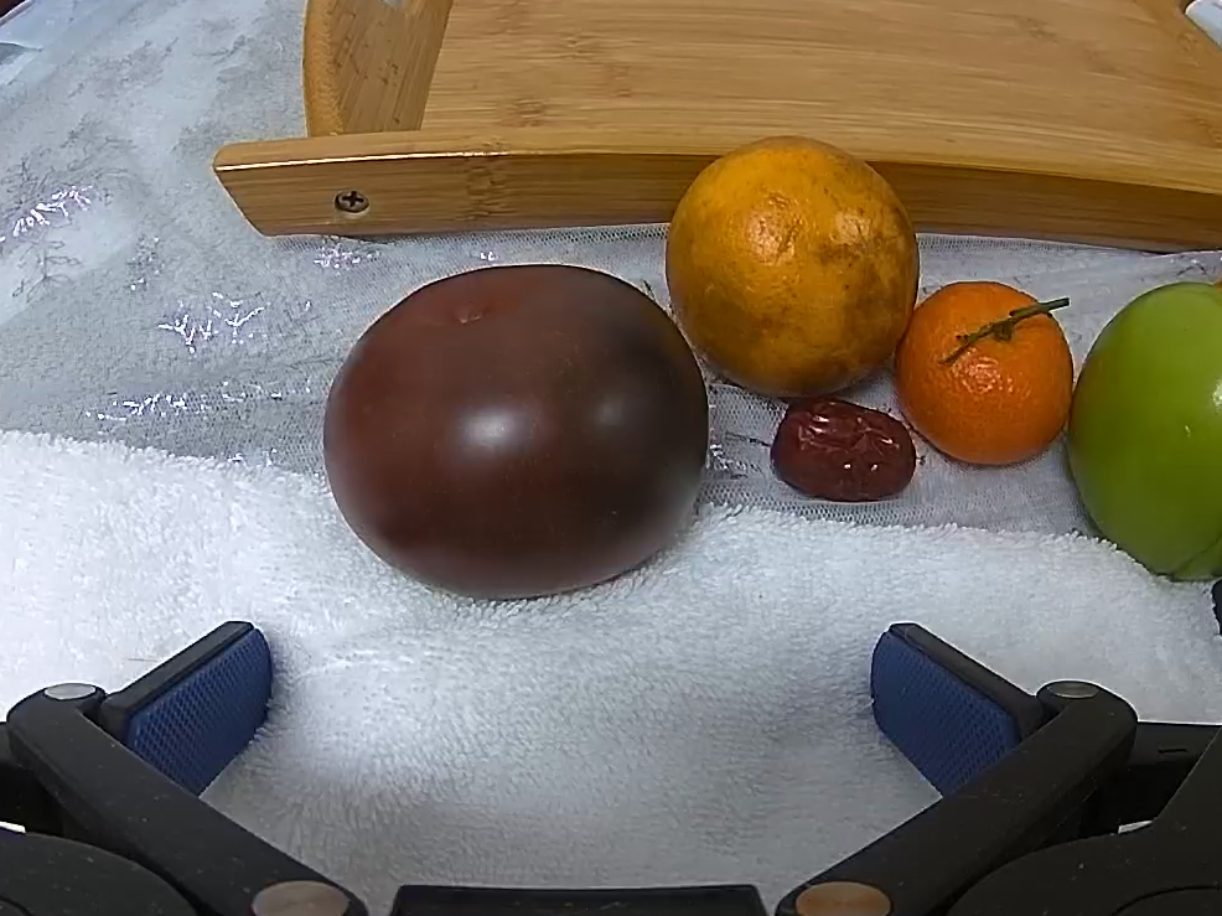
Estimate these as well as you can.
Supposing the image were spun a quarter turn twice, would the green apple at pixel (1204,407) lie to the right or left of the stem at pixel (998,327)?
left

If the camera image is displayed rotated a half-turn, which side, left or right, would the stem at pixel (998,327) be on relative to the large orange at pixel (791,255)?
left

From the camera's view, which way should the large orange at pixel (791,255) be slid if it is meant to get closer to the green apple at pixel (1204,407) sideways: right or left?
right

